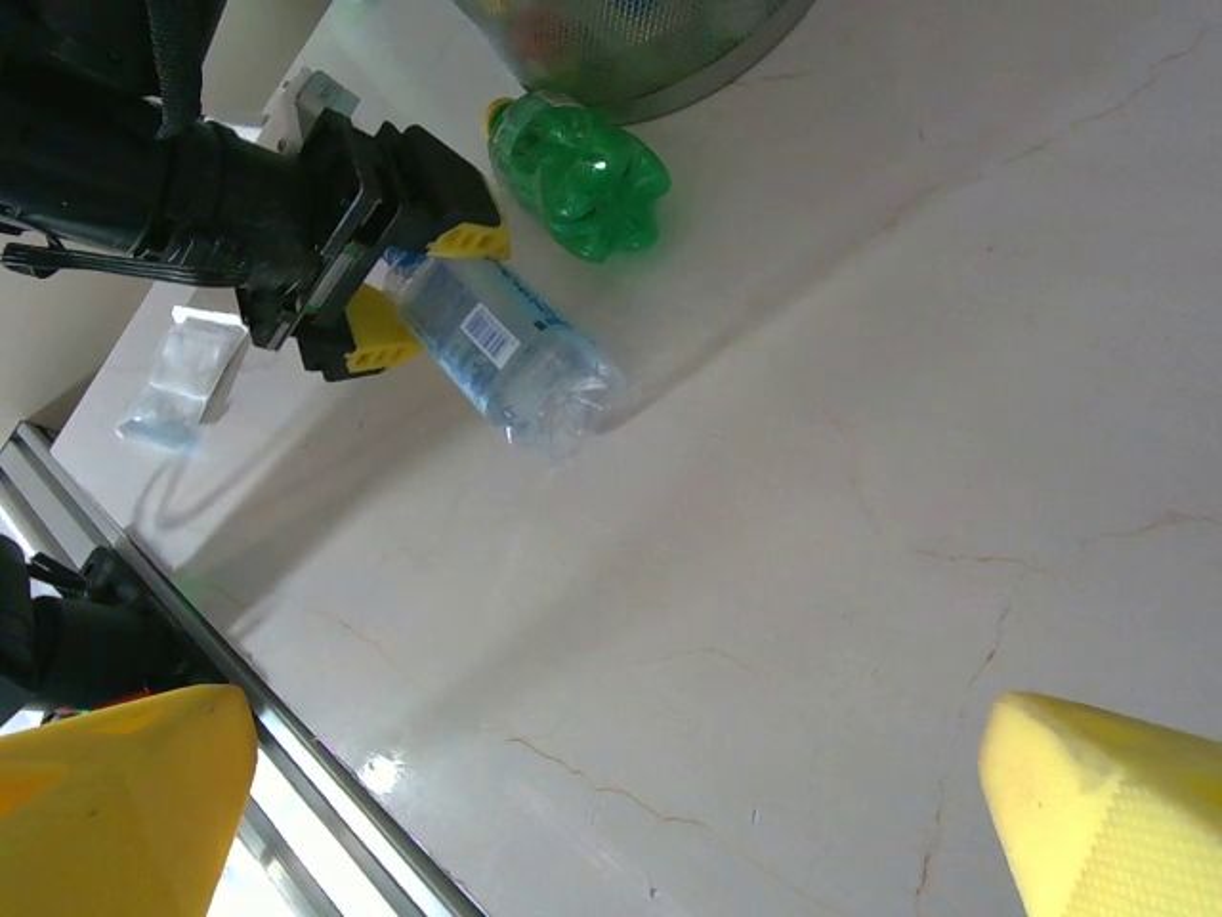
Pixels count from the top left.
The physical width of the bottle at (587, 176) comes out to 0.057 metres.
The vector from the bottle at (587, 176) to the label at (489, 335) has a length of 0.085 metres.
In camera coordinates, the label at (489, 335) has a depth of 0.341 metres.
